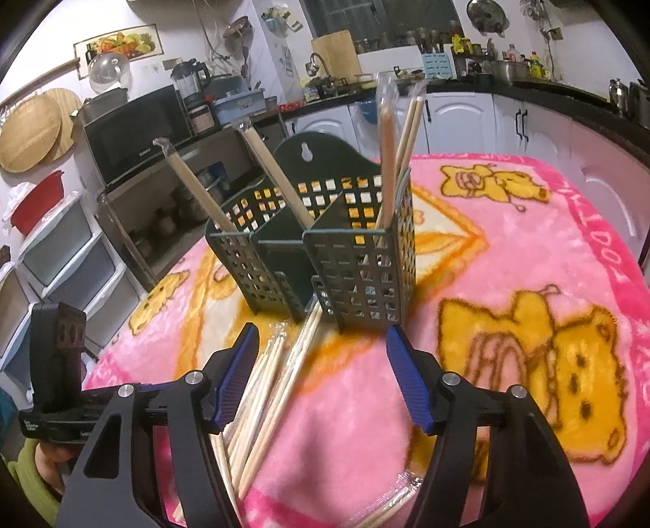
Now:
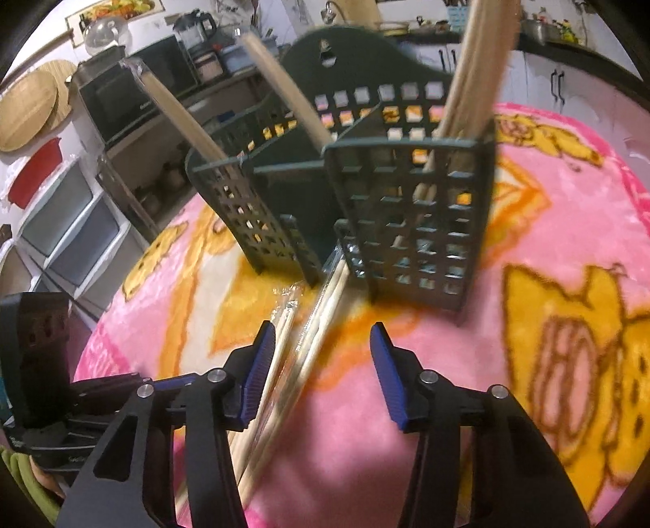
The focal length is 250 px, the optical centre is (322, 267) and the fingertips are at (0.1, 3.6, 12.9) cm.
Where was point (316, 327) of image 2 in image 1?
[300, 350]
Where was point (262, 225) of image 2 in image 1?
[260, 277]
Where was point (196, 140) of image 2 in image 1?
[211, 212]
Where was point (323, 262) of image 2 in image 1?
[305, 304]
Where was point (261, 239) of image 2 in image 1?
[258, 288]
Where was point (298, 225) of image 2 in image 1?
[287, 279]
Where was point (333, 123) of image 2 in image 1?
[310, 203]
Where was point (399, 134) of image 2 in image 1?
[356, 212]
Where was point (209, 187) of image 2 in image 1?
[221, 248]
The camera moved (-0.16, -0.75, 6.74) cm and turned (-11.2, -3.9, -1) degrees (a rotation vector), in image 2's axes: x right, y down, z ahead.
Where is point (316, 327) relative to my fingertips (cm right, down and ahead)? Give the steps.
Same point in image 1: (300, 350)
Lens distortion: too large to triangulate
Depth by eye: about 14.0 cm
Right of the camera: about -0.4 cm
Down from the camera: about 3.5 cm
Offset = (right, down, depth) - fingertips = (-0.4, 3.5, 14.0) - (0.1, 3.6, 12.9) = (-0.5, -0.1, 1.1) cm
Would the fingertips close on that exact spot? maybe
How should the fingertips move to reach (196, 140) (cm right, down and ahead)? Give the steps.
Same point in image 1: (211, 212)
Lens distortion: too large to triangulate
Depth by eye: about 13.7 cm
Right of the camera: about -8.5 cm
Down from the camera: about -8.5 cm
Offset = (right, down, depth) - fingertips = (-8.5, -8.5, 13.7) - (0.1, 3.6, 12.9) = (-8.6, -12.1, 0.8) cm
Would the fingertips close on that exact spot? no
